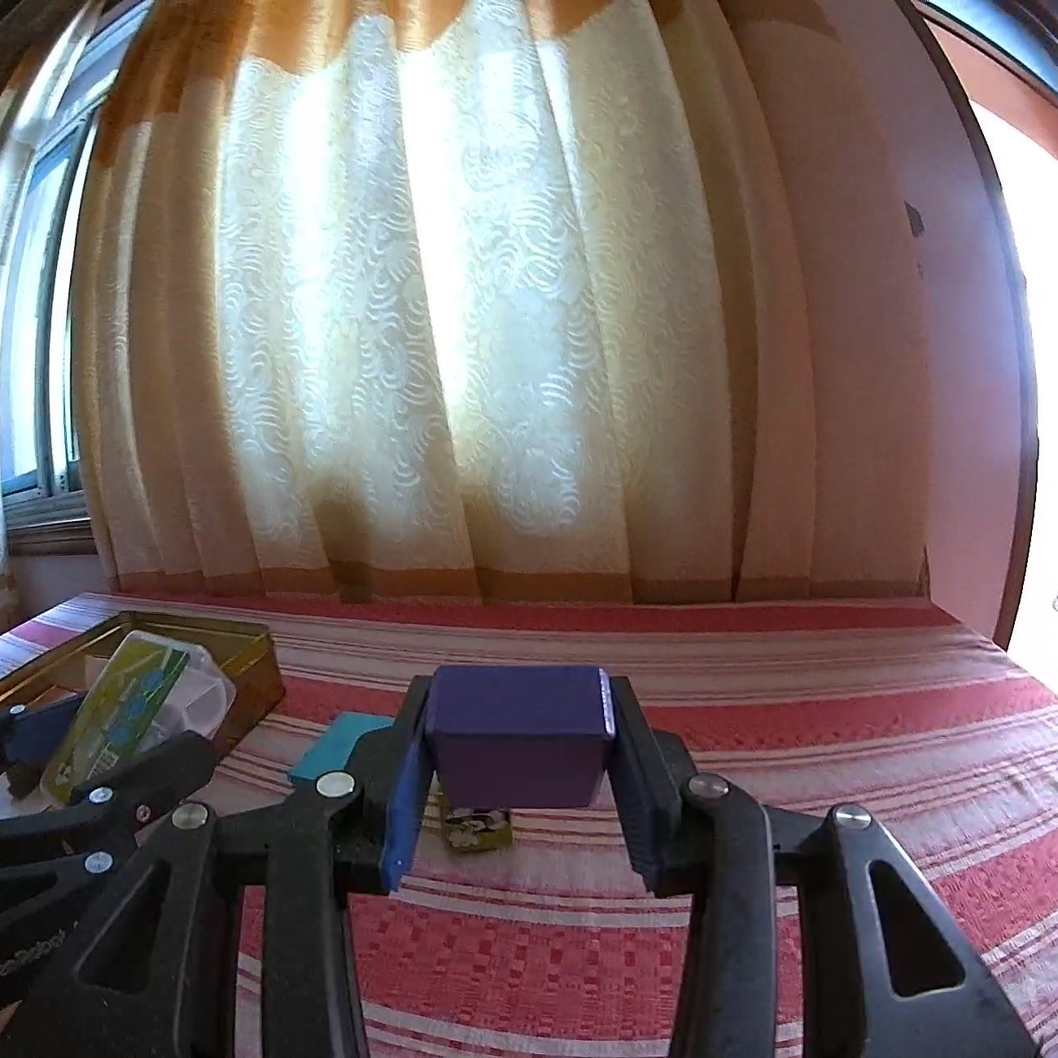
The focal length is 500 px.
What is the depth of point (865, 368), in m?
0.378
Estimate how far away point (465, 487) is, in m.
0.494
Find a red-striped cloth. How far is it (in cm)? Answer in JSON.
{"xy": [540, 946], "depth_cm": 15.2}
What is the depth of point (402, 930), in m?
0.158
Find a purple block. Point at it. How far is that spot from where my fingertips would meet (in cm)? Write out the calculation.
Where the fingertips would meet: at (522, 698), depth ≈ 12.9 cm
Purple block: at (518, 736), depth ≈ 9.5 cm
Forward = object depth - fingertip depth = 9.5 - 12.9 = -3.4 cm
Right of the fingertips ≈ -0.1 cm
Down from the fingertips ≈ -0.2 cm
Straight-line distance = sqrt(forward^2 + right^2 + down^2) = sqrt((-3.4)^2 + (-0.1)^2 + (-0.2)^2) = 3.4 cm
